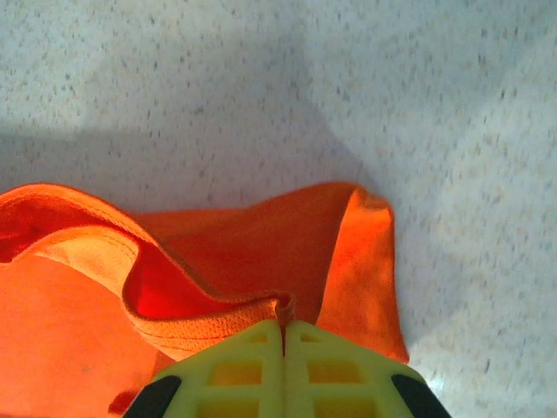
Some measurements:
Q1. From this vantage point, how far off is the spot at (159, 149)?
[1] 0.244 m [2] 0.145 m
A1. 1

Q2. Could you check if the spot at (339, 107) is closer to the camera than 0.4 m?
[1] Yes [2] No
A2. 1

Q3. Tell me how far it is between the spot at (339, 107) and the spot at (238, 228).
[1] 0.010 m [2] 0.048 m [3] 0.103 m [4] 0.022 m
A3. 3

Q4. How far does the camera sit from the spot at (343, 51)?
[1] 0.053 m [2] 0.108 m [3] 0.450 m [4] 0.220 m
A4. 4

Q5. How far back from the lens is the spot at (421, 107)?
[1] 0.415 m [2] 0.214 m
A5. 2

